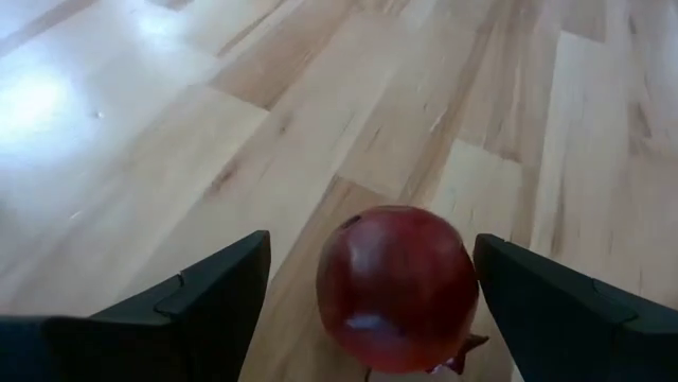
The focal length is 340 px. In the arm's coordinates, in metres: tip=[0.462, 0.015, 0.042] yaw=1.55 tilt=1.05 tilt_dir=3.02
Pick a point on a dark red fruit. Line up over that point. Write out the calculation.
Dark red fruit: at (397, 287)
Where the gripper would land: (372, 253)
Offset right in the picture ≈ 0.001 m
Offset up in the picture ≈ -0.018 m
Picture right, in the arm's axes = (cos(yaw), sin(yaw)) = (cos(1.55), sin(1.55)) = (0.021, 1.000)
Picture up, in the arm's axes = (-sin(yaw), cos(yaw)) = (-1.000, 0.021)
Move = offset right · picture right + offset up · picture up = 0.001 · (0.021, 1.000) + (-0.018) · (-1.000, 0.021) = (0.018, 0.001) m
Goal = tip + move = (0.462, 0.015) + (0.018, 0.001) = (0.480, 0.016) m
Distance to move = √(0.018² + 0.001²) = 0.018 m
Lined up before moving (within 0.02 m)? 0.018 < 0.02, so yes
